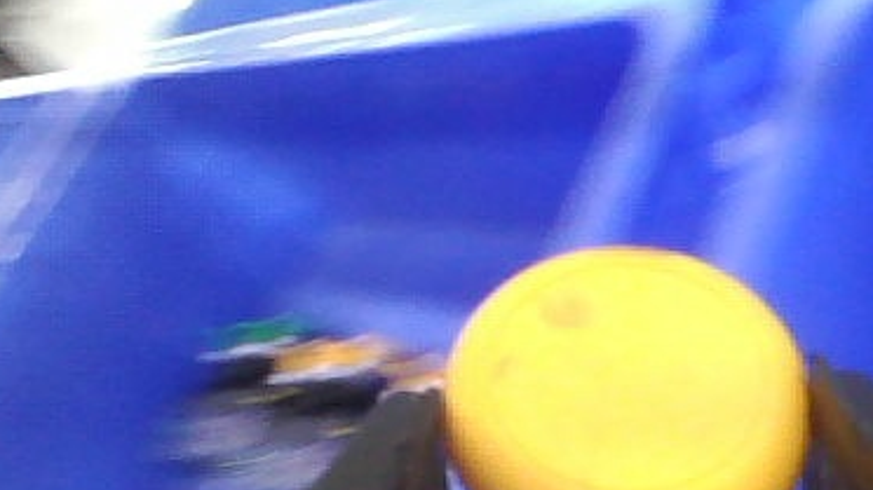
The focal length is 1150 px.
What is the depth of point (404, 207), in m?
0.614
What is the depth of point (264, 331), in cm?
63.9
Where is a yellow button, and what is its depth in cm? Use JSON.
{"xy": [625, 388], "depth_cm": 10.5}
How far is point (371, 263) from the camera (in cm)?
66.0
